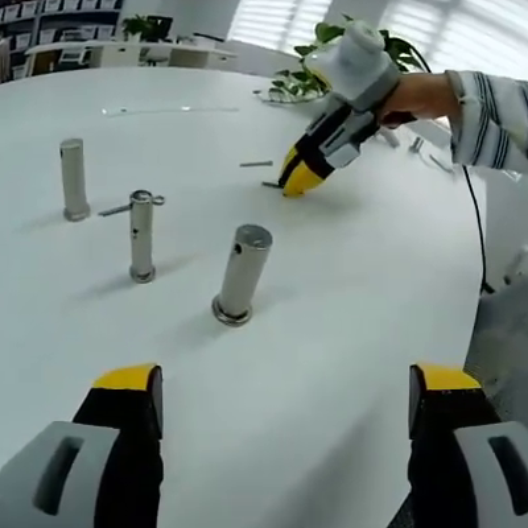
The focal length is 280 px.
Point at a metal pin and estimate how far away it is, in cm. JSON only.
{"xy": [252, 240], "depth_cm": 13.9}
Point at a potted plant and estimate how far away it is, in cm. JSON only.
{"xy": [293, 86], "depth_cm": 69.6}
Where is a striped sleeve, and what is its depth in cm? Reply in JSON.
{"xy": [498, 135], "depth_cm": 19.7}
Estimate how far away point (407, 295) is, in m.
0.254
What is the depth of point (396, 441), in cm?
13.6
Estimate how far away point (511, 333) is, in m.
0.219
